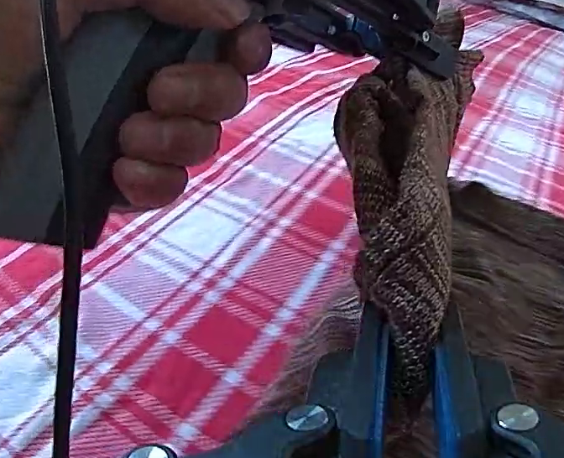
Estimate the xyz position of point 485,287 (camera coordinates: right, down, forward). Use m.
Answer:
(0.113, 0.034, 0.274)

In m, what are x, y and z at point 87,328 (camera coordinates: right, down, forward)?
(-0.104, 0.052, 0.255)

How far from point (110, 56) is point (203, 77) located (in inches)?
1.11

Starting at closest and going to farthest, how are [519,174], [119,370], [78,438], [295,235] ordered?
[78,438] → [119,370] → [295,235] → [519,174]

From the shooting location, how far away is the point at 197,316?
0.270 m

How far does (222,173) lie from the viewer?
38.6cm

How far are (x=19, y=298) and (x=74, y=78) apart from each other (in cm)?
18.6

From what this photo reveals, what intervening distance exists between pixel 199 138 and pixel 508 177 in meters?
0.350

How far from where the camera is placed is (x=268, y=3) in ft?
0.508

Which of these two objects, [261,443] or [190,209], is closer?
[261,443]

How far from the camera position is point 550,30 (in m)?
1.057

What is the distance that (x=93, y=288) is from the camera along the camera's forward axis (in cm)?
27.8

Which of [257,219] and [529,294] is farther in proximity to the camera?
[257,219]

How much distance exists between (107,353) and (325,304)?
120 millimetres

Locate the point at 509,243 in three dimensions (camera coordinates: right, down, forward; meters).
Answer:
(0.147, 0.011, 0.314)

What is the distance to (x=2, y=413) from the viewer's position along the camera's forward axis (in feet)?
0.669

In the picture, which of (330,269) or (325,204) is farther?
(325,204)

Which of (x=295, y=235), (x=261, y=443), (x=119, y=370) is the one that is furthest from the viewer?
(x=295, y=235)

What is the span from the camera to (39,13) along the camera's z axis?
0.117 m

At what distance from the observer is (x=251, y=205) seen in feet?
1.168

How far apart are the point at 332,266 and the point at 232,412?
0.119 meters

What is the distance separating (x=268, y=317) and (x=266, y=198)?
114mm

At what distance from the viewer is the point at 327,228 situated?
1.120ft
